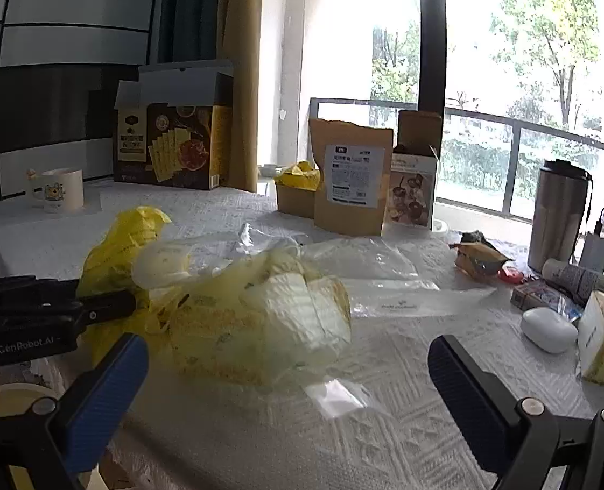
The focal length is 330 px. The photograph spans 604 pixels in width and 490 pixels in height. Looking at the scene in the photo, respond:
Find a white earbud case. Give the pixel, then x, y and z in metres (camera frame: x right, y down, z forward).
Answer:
(548, 328), at (0.233, 0.079, 0.239)

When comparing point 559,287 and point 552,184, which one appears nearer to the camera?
point 559,287

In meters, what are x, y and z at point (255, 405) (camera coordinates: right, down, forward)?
(-0.029, 0.103, 0.193)

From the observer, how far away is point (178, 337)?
0.658 feet

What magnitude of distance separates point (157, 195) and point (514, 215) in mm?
2160

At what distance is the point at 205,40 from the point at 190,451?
969 mm

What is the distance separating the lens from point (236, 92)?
800 millimetres

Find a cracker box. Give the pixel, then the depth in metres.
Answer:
(169,148), 0.785 metres

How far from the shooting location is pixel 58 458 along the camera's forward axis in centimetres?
4.5

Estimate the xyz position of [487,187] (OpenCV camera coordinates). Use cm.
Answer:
(128.6, -38.5, 200.2)

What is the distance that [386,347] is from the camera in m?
0.259

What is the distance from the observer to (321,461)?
0.504 ft

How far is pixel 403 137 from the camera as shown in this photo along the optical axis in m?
0.613

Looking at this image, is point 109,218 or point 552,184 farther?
point 109,218

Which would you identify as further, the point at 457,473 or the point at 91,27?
the point at 91,27

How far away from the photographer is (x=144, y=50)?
2.931ft

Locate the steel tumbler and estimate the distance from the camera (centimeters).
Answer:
(559,212), 37.5 centimeters

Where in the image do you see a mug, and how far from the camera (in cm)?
(58, 196), 53.9 cm

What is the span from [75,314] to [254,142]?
29.88 inches

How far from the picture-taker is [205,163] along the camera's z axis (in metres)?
0.785

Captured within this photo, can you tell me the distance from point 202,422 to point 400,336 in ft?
0.589
